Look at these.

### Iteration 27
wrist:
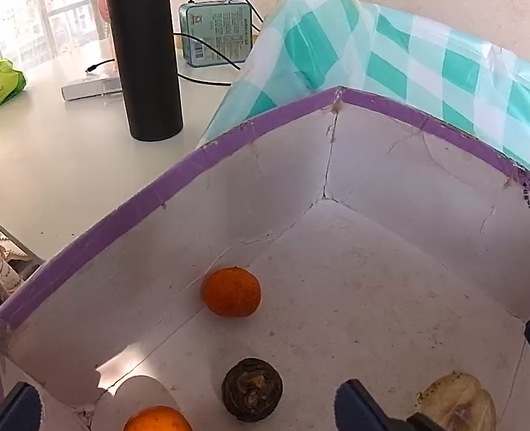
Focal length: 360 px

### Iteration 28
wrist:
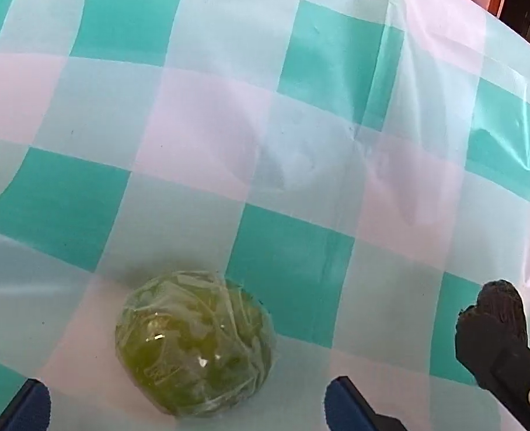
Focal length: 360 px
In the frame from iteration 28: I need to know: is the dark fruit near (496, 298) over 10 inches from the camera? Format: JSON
{"value": false}
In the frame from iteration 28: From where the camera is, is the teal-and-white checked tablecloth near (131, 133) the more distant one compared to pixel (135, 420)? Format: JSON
{"value": true}
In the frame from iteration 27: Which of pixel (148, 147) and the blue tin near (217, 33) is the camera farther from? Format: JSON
{"value": "blue tin near (217, 33)"}
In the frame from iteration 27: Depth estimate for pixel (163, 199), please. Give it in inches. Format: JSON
{"value_in": 7.3}
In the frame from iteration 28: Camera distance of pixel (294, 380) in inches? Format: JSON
{"value_in": 5.4}
